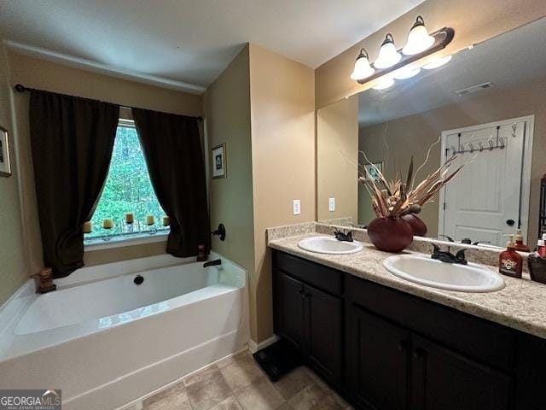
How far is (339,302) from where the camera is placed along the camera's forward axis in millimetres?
1300

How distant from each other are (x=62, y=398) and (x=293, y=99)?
95.0 inches

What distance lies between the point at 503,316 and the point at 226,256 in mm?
1869

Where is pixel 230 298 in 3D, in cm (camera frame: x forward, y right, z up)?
(175, -33, -73)

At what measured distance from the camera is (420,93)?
1.46 m

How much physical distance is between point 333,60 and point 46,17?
1.93 m

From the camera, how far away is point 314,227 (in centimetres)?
206

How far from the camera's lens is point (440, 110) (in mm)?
1394

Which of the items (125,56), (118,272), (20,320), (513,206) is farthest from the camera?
(118,272)

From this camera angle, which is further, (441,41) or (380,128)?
(380,128)

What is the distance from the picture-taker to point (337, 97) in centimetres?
183

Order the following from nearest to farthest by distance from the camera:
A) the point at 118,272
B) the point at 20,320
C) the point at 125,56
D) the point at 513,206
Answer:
1. the point at 513,206
2. the point at 20,320
3. the point at 125,56
4. the point at 118,272

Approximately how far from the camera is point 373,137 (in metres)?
1.76

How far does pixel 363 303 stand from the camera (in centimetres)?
117

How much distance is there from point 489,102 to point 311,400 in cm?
199

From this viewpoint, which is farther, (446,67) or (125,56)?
(125,56)

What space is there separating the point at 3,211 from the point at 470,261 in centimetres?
279

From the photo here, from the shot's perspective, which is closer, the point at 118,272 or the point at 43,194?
the point at 43,194

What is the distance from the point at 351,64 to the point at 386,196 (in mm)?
1033

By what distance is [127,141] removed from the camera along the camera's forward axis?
2223mm

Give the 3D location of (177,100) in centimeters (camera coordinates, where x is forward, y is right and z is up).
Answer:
(238, -101, 111)

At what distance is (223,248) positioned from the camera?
2203 mm

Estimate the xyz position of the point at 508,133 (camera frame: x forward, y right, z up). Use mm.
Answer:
(1137, 1190, 361)
